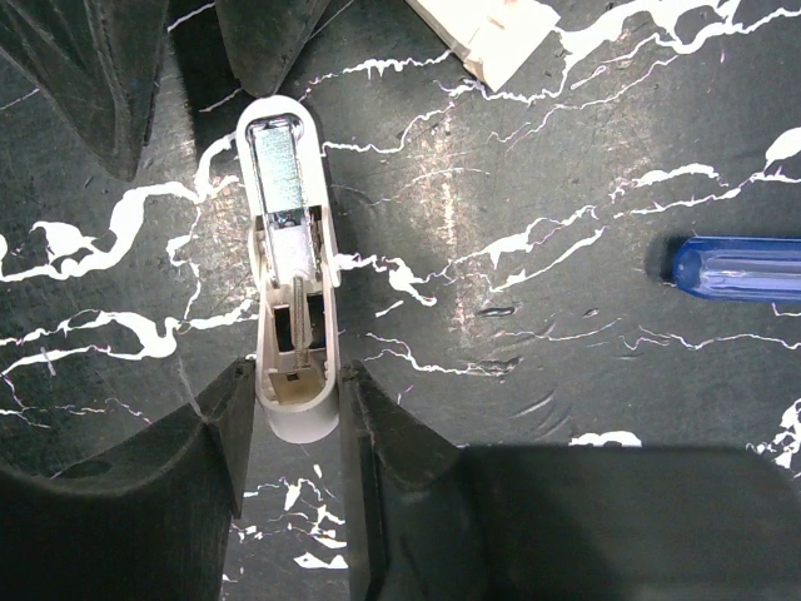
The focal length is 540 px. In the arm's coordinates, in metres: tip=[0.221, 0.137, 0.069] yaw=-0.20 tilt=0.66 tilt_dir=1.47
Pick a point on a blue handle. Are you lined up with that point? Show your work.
Blue handle: at (772, 269)
Going straight down, the gripper lands at: (294, 370)
Gap right in the picture: about 0.152 m
Gap up in the picture: about 0.023 m
Picture right, in the arm's axes = (cos(yaw), sin(yaw)) = (cos(-0.20), sin(-0.20)) = (0.980, -0.199)
Picture up, in the arm's axes = (-sin(yaw), cos(yaw)) = (0.199, 0.980)
Move = gap right * picture right + gap up * picture up = 0.152 * (0.980, -0.199) + 0.023 * (0.199, 0.980) = (0.154, -0.008) m
Target = tip + move = (0.221, 0.137) + (0.154, -0.008) = (0.375, 0.129) m
Length of the move = sqrt(0.154^2 + (-0.008)^2) = 0.154 m
Lined up (within 0.02 m)? 0.154 >= 0.02, so no
